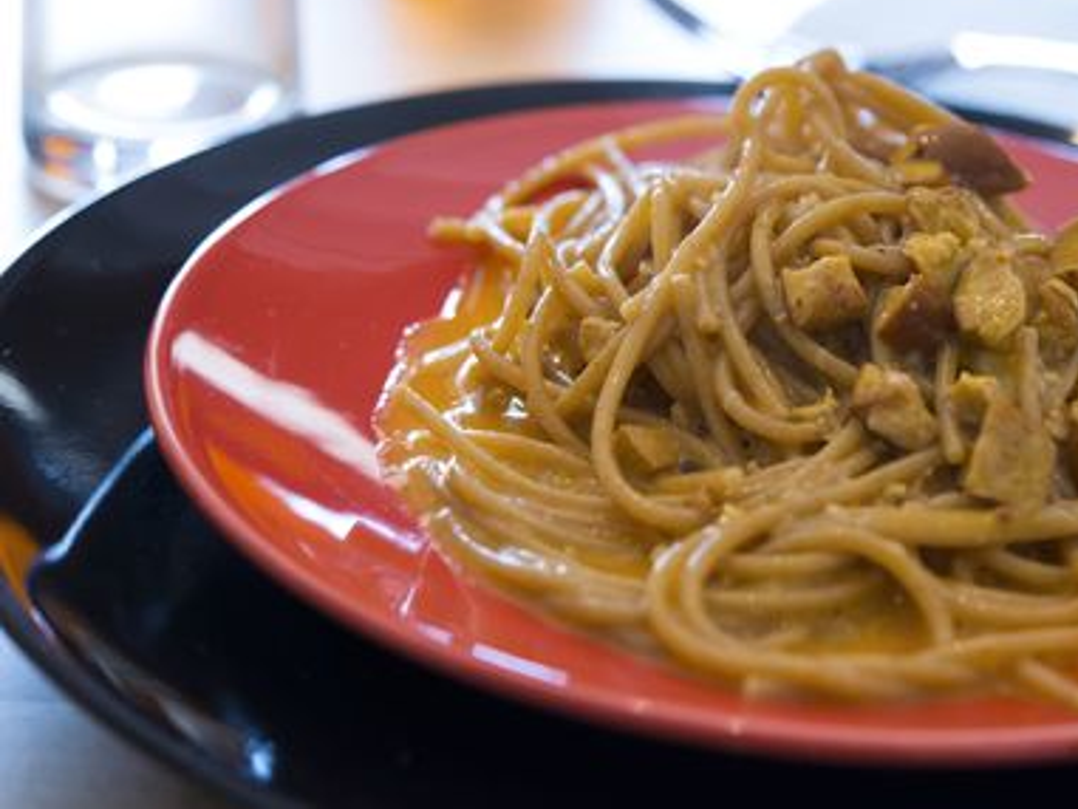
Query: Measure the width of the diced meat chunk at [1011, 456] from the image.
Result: It's about 15 mm across.
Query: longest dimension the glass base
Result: About 59 mm, I think.
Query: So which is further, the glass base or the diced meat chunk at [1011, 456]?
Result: Farther: the glass base
